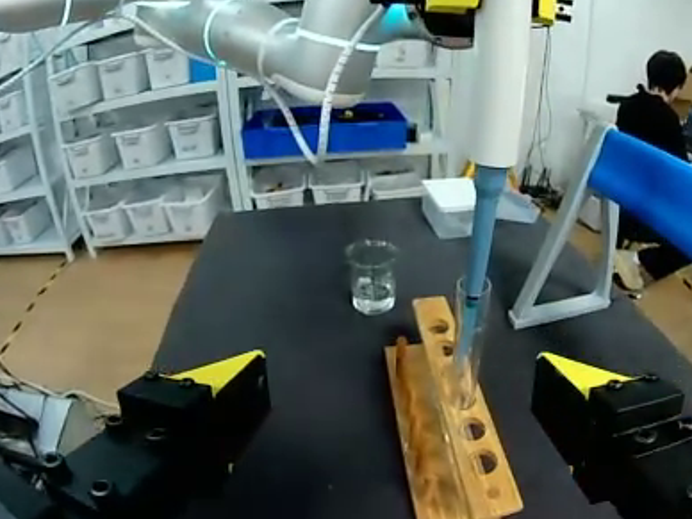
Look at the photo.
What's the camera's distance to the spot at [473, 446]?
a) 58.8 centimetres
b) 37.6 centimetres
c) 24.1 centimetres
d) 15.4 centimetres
c) 24.1 centimetres
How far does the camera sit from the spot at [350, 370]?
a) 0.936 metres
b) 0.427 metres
b) 0.427 metres
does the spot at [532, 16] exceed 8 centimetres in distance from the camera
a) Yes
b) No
a) Yes
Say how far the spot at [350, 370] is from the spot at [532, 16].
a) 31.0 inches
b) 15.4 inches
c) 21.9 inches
b) 15.4 inches
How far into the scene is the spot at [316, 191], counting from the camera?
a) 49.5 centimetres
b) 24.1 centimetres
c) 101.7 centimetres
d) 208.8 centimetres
d) 208.8 centimetres
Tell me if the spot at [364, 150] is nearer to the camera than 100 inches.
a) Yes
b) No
a) Yes
